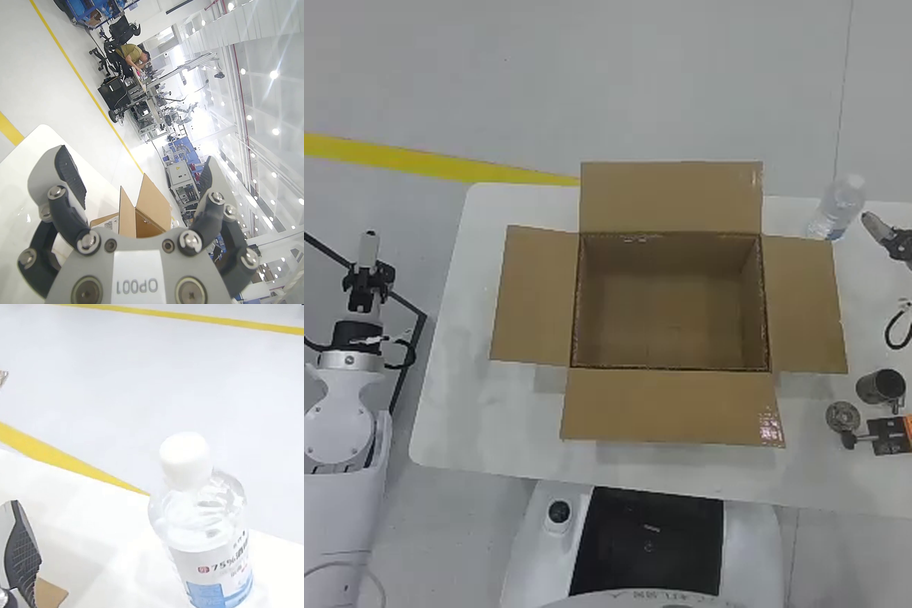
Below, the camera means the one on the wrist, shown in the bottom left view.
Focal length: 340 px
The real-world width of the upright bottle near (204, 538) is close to 5.9 centimetres.
